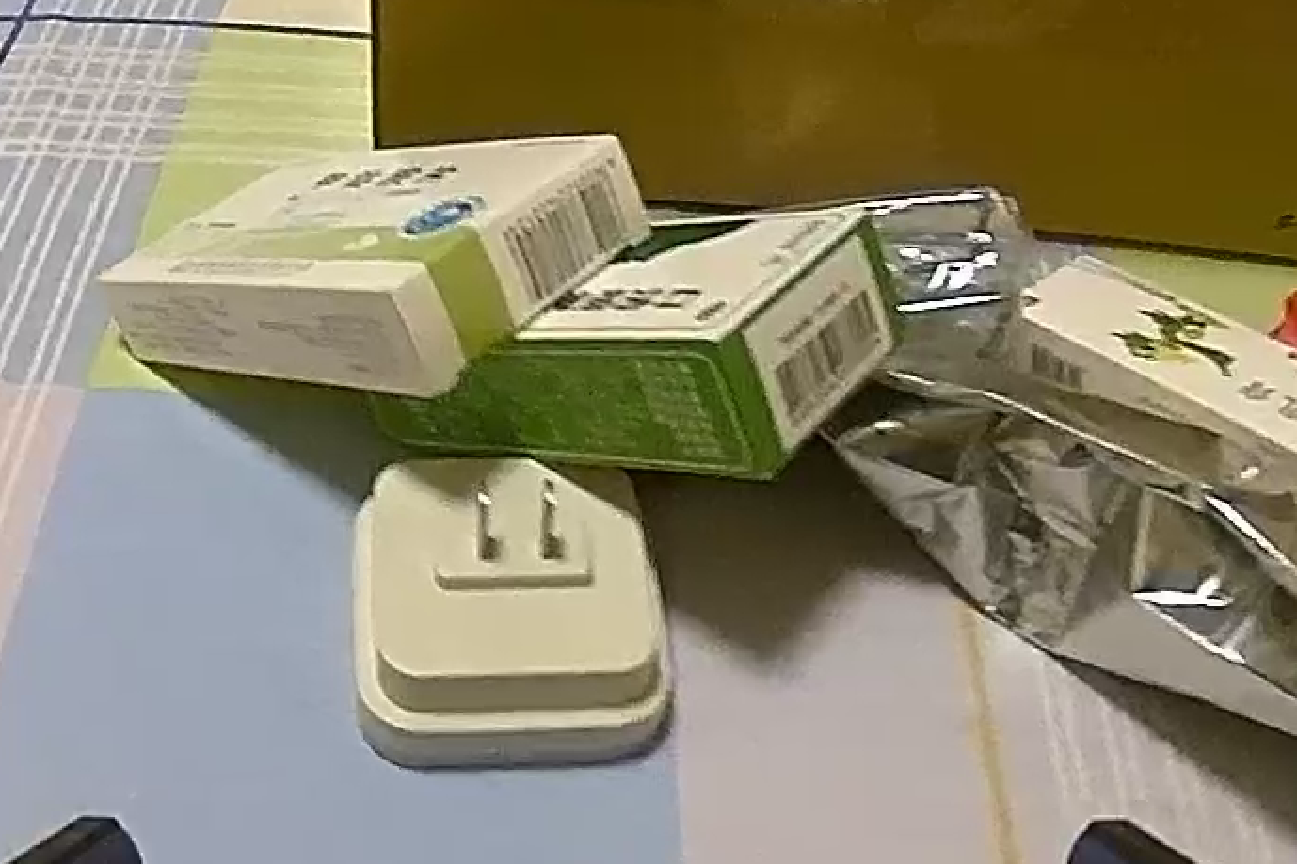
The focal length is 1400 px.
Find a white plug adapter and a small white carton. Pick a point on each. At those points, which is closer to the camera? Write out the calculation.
White plug adapter: at (514, 624), depth ~ 27.3 cm
Small white carton: at (1239, 416), depth ~ 30.5 cm
Depths: 27.3 < 30.5
Closer: white plug adapter
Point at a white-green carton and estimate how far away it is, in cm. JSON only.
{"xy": [383, 266], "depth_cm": 26.6}
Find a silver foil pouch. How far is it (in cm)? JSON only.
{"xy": [1164, 576], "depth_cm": 28.3}
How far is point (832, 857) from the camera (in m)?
0.278
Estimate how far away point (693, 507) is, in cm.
33.2
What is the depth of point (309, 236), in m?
0.297
